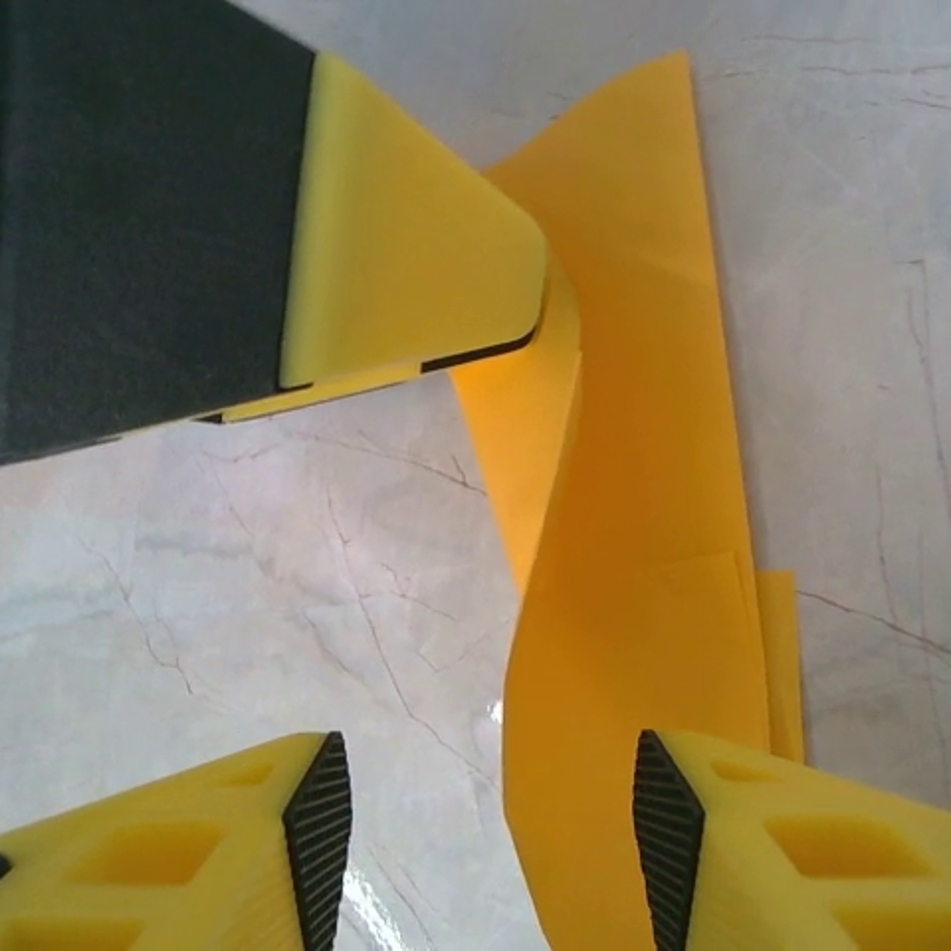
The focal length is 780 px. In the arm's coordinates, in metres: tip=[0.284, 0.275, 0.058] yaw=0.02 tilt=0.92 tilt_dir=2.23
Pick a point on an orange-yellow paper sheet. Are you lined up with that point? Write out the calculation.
Orange-yellow paper sheet: at (652, 625)
Going straight down, the gripper lands at: (670, 739)
Offset right in the picture ≈ -0.002 m
Offset up in the picture ≈ 0.019 m
Picture right, in the arm's axes = (cos(yaw), sin(yaw)) = (cos(0.02), sin(0.02)) = (1.000, 0.020)
Picture up, in the arm's axes = (-sin(yaw), cos(yaw)) = (-0.020, 1.000)
Move = offset right · picture right + offset up · picture up = -0.002 · (1.000, 0.020) + 0.019 · (-0.020, 1.000) = (-0.002, 0.019) m
Goal = tip + move = (0.284, 0.275) + (-0.002, 0.019) = (0.282, 0.294) m
Length of the move = √((-0.002)² + 0.019²) = 0.019 m
Lined up (within 0.02 m)? 0.019 < 0.02, so yes
